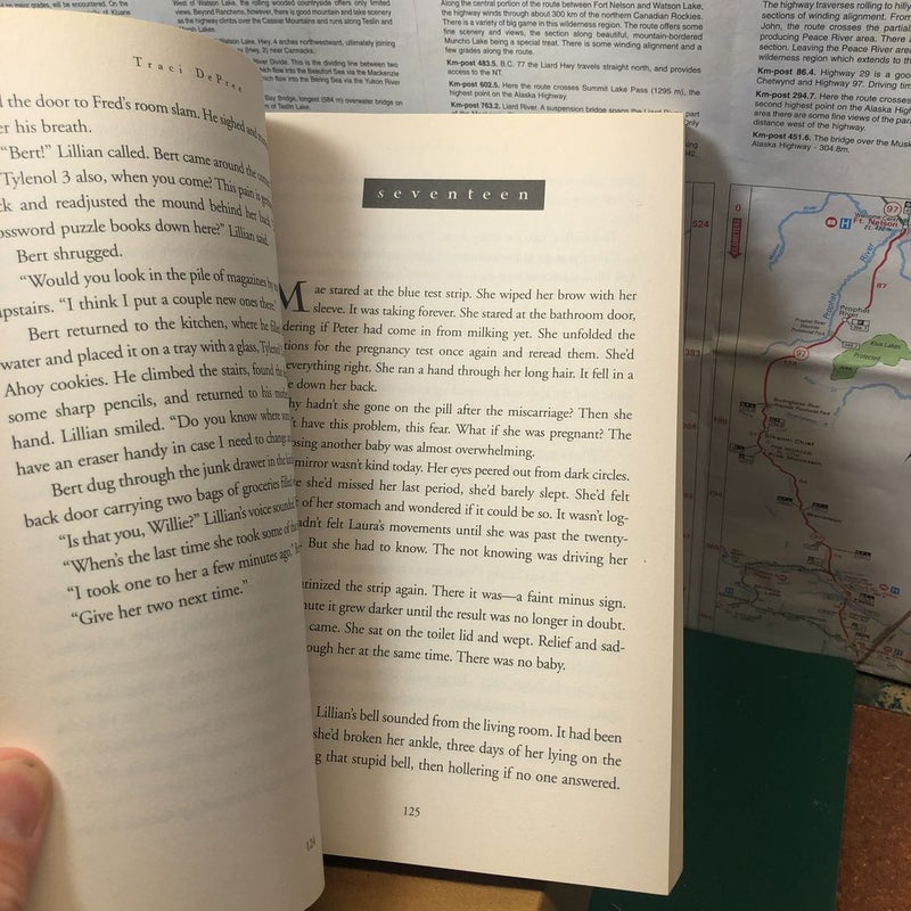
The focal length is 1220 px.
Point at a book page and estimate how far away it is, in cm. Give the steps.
Pixel: (491, 485)
Edges: (462, 121), (514, 872)
Span in pixels = sqrt((514 - 462)^2 + (872 - 121)^2) = 753 px
Actual span: about 20.3 cm
Distance from the camera = focal length * actual span / span in pixels = 1220 * 20.3 / 753 = 32.9 cm
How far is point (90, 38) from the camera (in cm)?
28.6
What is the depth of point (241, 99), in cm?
30.8
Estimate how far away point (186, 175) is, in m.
0.295
